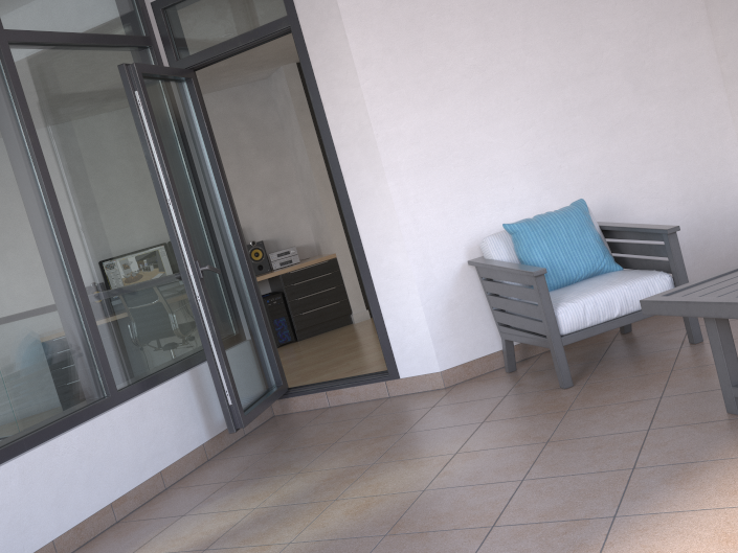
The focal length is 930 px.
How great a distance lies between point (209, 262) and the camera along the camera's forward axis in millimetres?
5126

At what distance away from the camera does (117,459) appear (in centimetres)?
441

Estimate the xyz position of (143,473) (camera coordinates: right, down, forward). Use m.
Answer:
(-1.12, 0.98, 4.55)

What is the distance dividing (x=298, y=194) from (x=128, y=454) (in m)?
5.76

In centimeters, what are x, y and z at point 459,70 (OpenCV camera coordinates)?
(50, -115, 525)

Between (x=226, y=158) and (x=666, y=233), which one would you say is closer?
(x=666, y=233)

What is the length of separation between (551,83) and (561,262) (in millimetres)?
1188

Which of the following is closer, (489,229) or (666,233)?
(666,233)

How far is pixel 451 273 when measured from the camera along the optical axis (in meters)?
5.23

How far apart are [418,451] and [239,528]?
890mm

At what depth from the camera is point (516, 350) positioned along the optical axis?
5.36 metres

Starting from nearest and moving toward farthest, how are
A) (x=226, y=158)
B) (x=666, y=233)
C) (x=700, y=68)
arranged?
(x=666, y=233) → (x=700, y=68) → (x=226, y=158)

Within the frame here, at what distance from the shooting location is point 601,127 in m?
5.56

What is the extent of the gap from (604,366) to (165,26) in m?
3.15

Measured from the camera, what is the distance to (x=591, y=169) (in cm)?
554

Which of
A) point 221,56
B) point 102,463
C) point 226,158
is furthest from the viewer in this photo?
point 226,158

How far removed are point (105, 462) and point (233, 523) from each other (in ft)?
2.80

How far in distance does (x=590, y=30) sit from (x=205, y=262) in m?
2.61

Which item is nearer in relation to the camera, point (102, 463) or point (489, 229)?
point (102, 463)

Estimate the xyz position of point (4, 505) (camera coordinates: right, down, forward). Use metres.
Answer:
(-1.52, 0.95, 3.75)

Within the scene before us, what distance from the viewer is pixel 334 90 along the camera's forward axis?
16.8 ft

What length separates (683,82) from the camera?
5756 millimetres

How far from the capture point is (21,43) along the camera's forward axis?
4510 millimetres
